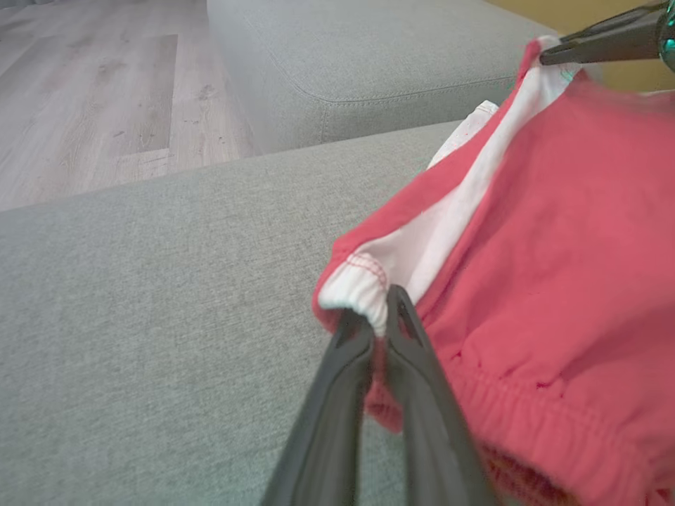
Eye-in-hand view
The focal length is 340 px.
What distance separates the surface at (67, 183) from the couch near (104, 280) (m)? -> Approximately 0.952m.
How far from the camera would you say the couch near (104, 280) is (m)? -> Approximately 0.180m.
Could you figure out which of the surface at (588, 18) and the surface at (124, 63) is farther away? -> The surface at (124, 63).
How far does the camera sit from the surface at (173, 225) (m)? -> Approximately 0.211m.
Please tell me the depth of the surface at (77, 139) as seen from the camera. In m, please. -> Approximately 1.086m.
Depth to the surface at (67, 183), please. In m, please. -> Approximately 0.928m.
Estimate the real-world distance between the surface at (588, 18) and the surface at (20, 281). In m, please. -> Approximately 0.873m.
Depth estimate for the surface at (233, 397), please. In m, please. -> Approximately 0.129m.
